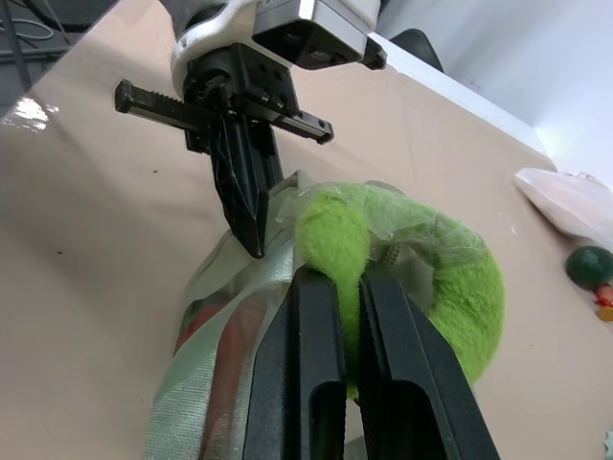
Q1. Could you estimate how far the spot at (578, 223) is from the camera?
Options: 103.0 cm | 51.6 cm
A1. 51.6 cm

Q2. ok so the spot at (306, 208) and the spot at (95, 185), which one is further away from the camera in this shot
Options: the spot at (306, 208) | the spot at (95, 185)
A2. the spot at (95, 185)

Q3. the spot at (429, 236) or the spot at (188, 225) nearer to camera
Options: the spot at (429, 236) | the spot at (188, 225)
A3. the spot at (429, 236)

